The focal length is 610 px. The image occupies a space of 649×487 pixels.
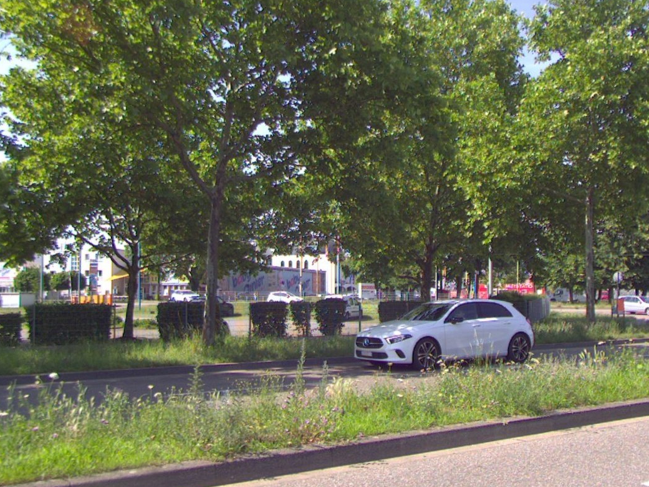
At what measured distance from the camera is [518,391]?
6343 millimetres

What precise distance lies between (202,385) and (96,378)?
230cm

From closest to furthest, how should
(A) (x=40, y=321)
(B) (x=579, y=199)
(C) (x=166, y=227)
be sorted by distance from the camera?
(A) (x=40, y=321), (B) (x=579, y=199), (C) (x=166, y=227)

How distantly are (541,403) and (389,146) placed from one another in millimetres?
9429

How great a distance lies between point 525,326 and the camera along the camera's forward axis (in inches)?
554

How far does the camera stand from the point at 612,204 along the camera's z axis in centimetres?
2518

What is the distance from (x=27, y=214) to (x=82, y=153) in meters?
12.4

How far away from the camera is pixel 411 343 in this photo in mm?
12703

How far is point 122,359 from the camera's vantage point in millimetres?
12183

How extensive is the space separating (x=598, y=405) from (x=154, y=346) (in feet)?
33.5

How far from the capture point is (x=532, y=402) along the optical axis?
644cm

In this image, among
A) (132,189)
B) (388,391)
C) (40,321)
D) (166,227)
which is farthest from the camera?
(166,227)

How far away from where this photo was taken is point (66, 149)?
13721 mm

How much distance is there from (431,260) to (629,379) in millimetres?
29567

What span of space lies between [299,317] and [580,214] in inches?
549

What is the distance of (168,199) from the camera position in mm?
21535

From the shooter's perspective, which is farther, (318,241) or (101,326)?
(318,241)

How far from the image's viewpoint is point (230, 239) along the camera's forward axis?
98.0ft

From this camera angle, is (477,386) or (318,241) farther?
(318,241)

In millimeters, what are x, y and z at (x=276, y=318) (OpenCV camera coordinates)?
(-1902, 2859, 23954)

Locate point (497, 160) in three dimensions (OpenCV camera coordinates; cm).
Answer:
(621, -282, 2234)

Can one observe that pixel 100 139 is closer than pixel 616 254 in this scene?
Yes

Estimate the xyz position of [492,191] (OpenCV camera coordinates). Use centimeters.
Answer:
(580, -171, 2153)
